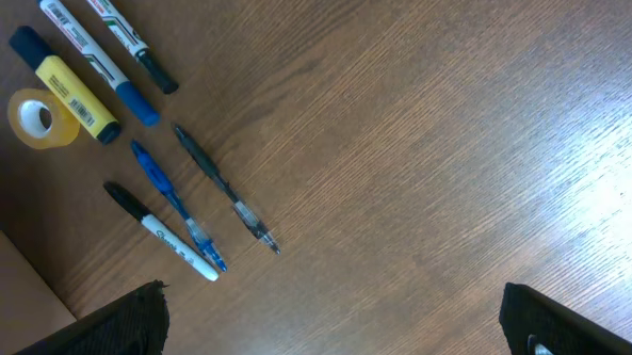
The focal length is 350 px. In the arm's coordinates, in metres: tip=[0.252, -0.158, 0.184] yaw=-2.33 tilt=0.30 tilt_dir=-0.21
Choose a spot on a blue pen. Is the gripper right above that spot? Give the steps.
Blue pen: pixel (157, 176)
Going straight down, the gripper lands at: (377, 176)
Error right in the image ≈ -0.197 m
Error up in the image ≈ -0.005 m
Image right, in the arm's axes = (cos(yaw), sin(yaw)) = (cos(-2.33), sin(-2.33)) = (-0.688, -0.725)
Image up, in the arm's axes = (-sin(yaw), cos(yaw)) = (0.725, -0.688)
Move = error right * image right + error up * image up = -0.197 * (-0.688, -0.725) + (-0.005) * (0.725, -0.688) = (0.132, 0.146) m
Target = tip + move = (0.252, -0.158) + (0.132, 0.146) = (0.384, -0.012) m
Distance to move = sqrt(0.132^2 + 0.146^2) = 0.197 m
Lined up (within 0.02 m)? 0.197 >= 0.02, so no
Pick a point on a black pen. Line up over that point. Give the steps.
Black pen: pixel (254, 224)
Going straight down, the gripper lands at: (377, 176)
Error right in the image ≈ -0.109 m
Error up in the image ≈ -0.047 m
Image right, in the arm's axes = (cos(yaw), sin(yaw)) = (cos(-2.33), sin(-2.33)) = (-0.688, -0.725)
Image up, in the arm's axes = (-sin(yaw), cos(yaw)) = (0.725, -0.688)
Move = error right * image right + error up * image up = -0.109 * (-0.688, -0.725) + (-0.047) * (0.725, -0.688) = (0.041, 0.111) m
Target = tip + move = (0.252, -0.158) + (0.041, 0.111) = (0.293, -0.047) m
Distance to move = sqrt(0.041^2 + 0.111^2) = 0.118 m
Already lined up (within 0.02 m)? 0.118 >= 0.02, so no
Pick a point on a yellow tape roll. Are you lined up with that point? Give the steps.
Yellow tape roll: pixel (29, 100)
Going straight down, the gripper lands at: (377, 176)
Error right in the image ≈ -0.312 m
Error up in the image ≈ 0.062 m
Image right, in the arm's axes = (cos(yaw), sin(yaw)) = (cos(-2.33), sin(-2.33)) = (-0.688, -0.725)
Image up, in the arm's axes = (-sin(yaw), cos(yaw)) = (0.725, -0.688)
Move = error right * image right + error up * image up = -0.312 * (-0.688, -0.725) + 0.062 * (0.725, -0.688) = (0.260, 0.184) m
Target = tip + move = (0.252, -0.158) + (0.260, 0.184) = (0.512, 0.026) m
Distance to move = sqrt(0.260^2 + 0.184^2) = 0.319 m
Lined up (within 0.02 m)? 0.319 >= 0.02, so no
